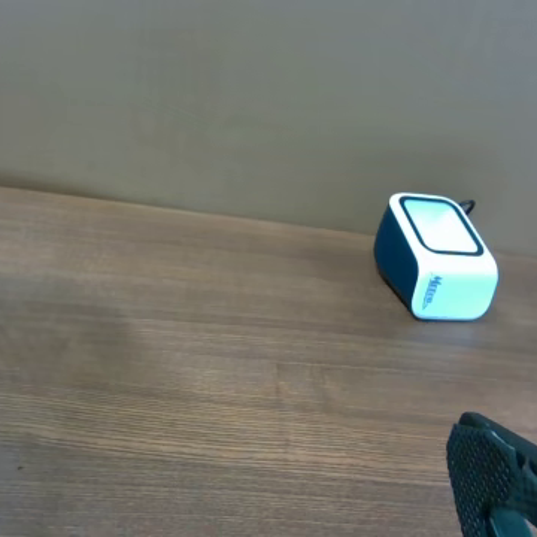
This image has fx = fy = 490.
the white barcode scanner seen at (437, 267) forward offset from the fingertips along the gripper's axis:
33.9 cm
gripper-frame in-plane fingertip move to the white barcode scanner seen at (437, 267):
right: 21.3 cm; down: 12.6 cm
